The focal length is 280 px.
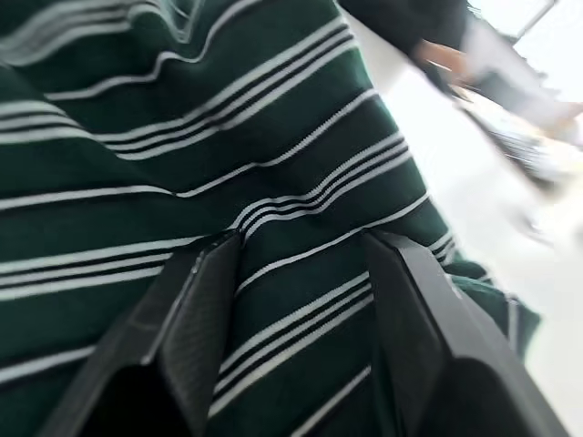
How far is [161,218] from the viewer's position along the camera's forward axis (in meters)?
0.09

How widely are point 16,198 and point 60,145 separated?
1.7 centimetres

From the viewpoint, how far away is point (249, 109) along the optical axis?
96mm

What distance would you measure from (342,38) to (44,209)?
0.332ft

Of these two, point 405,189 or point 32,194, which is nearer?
point 32,194

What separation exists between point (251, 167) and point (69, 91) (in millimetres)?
62

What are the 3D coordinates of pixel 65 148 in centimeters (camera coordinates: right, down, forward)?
(-6.2, -2.2, 7.5)

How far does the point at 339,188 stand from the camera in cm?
10.3

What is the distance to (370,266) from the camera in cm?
8.7

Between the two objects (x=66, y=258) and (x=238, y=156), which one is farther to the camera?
(x=238, y=156)

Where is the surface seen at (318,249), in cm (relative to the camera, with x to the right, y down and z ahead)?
(0.9, 0.7, 10.3)

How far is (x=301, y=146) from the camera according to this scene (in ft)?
0.33

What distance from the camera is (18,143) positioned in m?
0.07

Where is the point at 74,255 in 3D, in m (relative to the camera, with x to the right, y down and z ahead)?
(-0.058, 0.006, 0.072)

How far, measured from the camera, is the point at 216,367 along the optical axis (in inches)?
2.79

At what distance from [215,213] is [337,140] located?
51 millimetres

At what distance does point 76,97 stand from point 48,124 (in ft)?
0.07

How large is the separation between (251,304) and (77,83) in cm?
9.1

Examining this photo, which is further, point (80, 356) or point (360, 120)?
point (360, 120)

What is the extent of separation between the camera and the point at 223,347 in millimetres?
77

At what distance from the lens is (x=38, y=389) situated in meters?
0.06
